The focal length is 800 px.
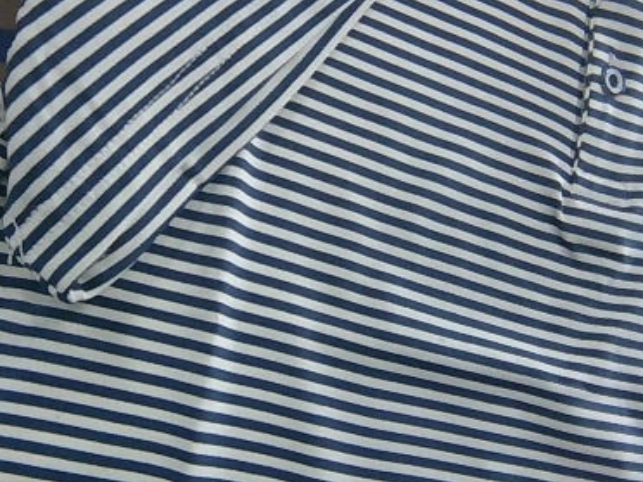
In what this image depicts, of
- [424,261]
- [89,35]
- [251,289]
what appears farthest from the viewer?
[424,261]

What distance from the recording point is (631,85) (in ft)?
1.040

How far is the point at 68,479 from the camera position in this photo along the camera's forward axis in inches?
8.55

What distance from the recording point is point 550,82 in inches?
11.92

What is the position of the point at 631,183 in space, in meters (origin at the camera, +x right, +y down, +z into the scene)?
(0.115, -0.021, 0.314)

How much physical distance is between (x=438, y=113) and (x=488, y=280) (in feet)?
0.198

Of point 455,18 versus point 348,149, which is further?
point 455,18

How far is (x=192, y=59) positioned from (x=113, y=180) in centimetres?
4.6

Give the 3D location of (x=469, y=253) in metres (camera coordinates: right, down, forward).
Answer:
(0.050, 0.004, 0.283)

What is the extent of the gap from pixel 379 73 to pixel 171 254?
0.095m

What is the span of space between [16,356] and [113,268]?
3.6 cm

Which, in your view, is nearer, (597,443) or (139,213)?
(139,213)

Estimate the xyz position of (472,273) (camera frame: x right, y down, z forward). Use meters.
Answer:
(0.051, 0.011, 0.283)

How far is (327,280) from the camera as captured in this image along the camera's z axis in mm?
258

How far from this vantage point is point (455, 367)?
275 millimetres

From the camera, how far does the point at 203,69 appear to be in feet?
0.787

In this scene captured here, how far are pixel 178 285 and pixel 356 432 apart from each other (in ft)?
0.246

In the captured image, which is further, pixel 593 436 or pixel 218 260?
pixel 593 436

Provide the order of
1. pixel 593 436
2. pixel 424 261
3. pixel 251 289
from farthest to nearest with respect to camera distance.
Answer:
pixel 593 436
pixel 424 261
pixel 251 289

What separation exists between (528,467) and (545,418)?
1.8cm

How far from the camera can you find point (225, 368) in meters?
0.239

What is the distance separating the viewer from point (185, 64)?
0.237 metres

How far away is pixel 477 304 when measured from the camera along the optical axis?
283mm
